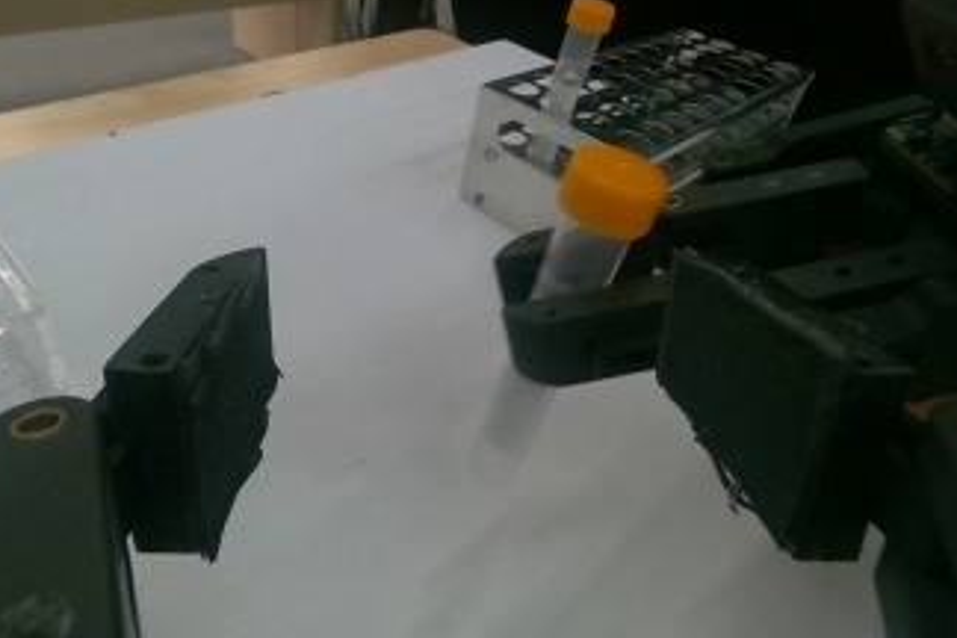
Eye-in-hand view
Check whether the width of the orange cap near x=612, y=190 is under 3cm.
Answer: yes
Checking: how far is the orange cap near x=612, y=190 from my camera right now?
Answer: around 0.130m
